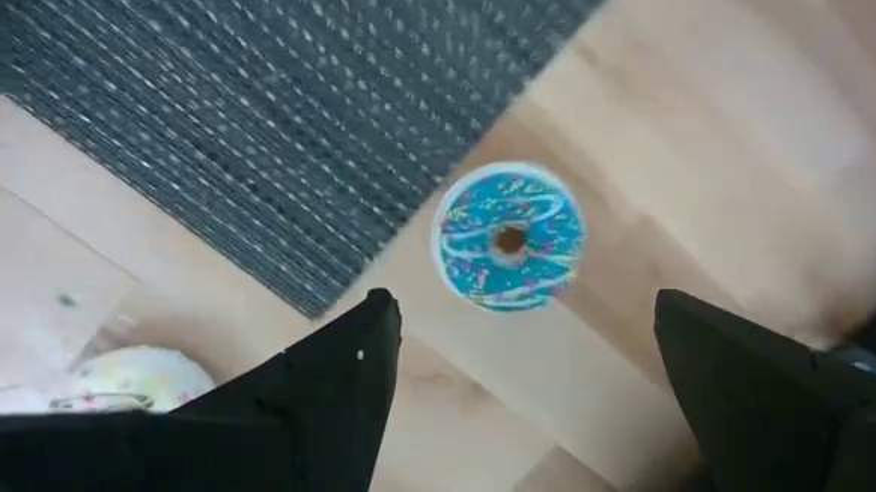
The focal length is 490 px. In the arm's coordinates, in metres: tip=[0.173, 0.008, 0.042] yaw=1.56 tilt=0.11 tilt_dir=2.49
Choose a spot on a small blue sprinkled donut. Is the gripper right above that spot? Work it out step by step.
Small blue sprinkled donut: pixel (506, 239)
Going straight down, the gripper lands at: (508, 240)
Error right in the picture ≈ -0.001 m
Error up in the picture ≈ 0.001 m
Picture right, in the arm's axes = (cos(yaw), sin(yaw)) = (cos(1.56), sin(1.56)) = (0.011, 1.000)
Picture up, in the arm's axes = (-sin(yaw), cos(yaw)) = (-1.000, 0.011)
Move = error right × picture right + error up × picture up = -0.001 × (0.011, 1.000) + 0.001 × (-1.000, 0.011) = (-0.001, -0.001) m
Target = tip + move = (0.173, 0.008) + (-0.001, -0.001) = (0.172, 0.007) m
Distance to move = √((-0.001)² + (-0.001)²) = 0.001 m
Lined up (within 0.02 m)? 0.001 < 0.02, so yes
